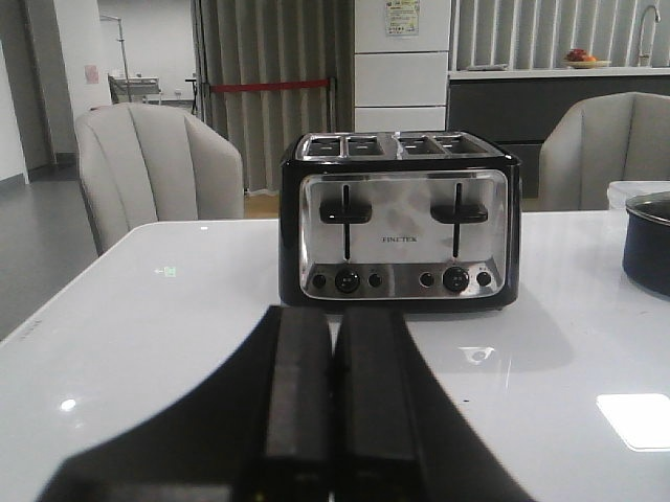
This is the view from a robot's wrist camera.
Is the spot at pixel (x=540, y=421) in front of the spot at pixel (x=1, y=351), as seen from the camera?

yes

Is the spot at pixel (x=439, y=439) in front of the spot at pixel (x=206, y=309), as seen from the camera?

yes

what is distance of the spot at pixel (x=381, y=200) to the camera
[centimetres]

52.1 cm

Camera distance of the spot at pixel (x=538, y=345) in centimetres?

50.3 cm

